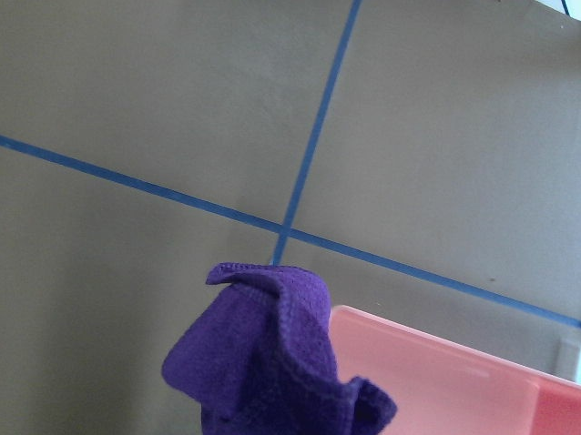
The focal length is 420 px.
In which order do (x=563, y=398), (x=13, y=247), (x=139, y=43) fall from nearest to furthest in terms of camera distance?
(x=13, y=247)
(x=139, y=43)
(x=563, y=398)

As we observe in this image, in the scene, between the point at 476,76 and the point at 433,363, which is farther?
the point at 476,76

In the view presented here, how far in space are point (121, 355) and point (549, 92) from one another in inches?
23.50

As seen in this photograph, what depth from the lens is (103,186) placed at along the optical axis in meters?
0.424

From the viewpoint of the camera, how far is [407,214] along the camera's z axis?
48.6cm

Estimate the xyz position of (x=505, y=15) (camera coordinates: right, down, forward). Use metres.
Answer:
(0.279, -0.262, 0.542)

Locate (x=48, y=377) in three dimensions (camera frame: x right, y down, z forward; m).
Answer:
(-0.227, 0.150, 0.395)

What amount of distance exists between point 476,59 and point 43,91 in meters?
0.498

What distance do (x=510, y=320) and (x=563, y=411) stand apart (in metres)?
0.109

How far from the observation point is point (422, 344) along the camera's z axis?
46.9 cm

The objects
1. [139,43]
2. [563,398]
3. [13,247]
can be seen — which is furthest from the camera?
[563,398]

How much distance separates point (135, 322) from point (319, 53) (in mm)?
355

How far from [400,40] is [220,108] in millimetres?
235

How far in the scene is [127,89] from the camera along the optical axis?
43.8cm

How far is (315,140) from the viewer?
0.474 m

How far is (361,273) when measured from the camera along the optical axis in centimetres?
46.8

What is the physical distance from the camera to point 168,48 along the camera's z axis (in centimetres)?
45.1

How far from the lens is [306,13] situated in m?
0.488

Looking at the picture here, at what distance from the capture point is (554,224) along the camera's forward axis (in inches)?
20.63

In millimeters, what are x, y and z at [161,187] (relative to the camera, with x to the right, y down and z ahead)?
(-133, -31, 435)

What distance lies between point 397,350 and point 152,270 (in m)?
0.275

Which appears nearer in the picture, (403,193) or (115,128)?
(115,128)

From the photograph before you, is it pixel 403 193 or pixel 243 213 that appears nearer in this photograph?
pixel 243 213
